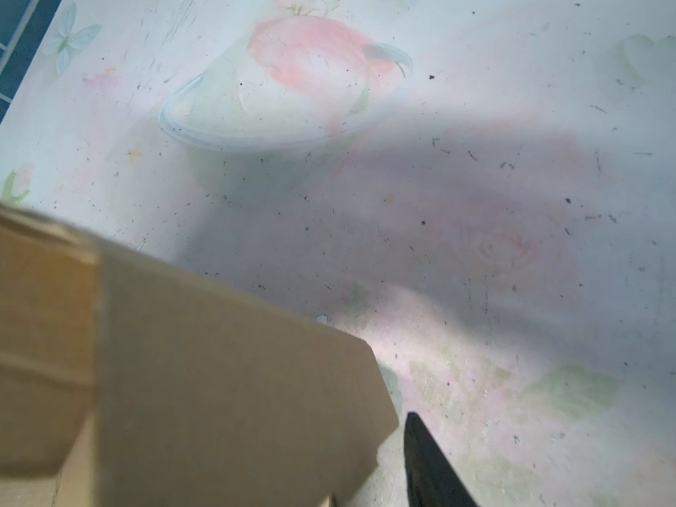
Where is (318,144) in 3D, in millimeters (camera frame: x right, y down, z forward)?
(-17, -92, 264)

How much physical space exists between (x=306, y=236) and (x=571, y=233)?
0.193 meters

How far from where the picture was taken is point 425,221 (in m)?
0.218

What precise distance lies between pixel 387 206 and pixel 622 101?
0.570 ft

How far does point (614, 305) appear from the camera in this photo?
0.560 ft

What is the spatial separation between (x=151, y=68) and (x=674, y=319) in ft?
1.738

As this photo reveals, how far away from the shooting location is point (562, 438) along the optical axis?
0.164 metres

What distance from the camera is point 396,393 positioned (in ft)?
0.648

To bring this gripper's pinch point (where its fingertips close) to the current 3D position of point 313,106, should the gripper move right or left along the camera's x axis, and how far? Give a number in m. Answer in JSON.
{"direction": "left", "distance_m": 0.025}

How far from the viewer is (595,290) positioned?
175mm

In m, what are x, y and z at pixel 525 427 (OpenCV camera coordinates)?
(0.118, 0.102, 0.171)

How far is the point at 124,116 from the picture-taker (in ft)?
1.177

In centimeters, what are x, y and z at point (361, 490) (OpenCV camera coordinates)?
(1.6, 15.2, 18.9)

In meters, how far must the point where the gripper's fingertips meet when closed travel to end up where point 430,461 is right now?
0.031

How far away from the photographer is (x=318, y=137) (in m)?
0.266

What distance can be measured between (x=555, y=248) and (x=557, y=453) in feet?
0.393

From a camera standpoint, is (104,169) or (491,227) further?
(104,169)

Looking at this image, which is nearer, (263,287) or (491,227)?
(491,227)

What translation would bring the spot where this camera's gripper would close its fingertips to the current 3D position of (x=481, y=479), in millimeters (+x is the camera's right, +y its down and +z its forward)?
(88, 79, 79)

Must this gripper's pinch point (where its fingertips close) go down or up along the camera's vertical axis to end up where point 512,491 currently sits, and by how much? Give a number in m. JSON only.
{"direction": "down", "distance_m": 0.082}

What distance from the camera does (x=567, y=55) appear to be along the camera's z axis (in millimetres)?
214

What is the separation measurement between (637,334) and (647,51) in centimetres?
18.5

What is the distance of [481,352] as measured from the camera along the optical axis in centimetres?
18.7

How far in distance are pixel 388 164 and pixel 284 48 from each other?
0.172 meters

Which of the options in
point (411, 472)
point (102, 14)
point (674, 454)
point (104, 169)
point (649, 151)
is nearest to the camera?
point (411, 472)

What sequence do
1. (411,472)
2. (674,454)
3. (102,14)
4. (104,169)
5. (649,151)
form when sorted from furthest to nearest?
1. (102,14)
2. (104,169)
3. (649,151)
4. (674,454)
5. (411,472)
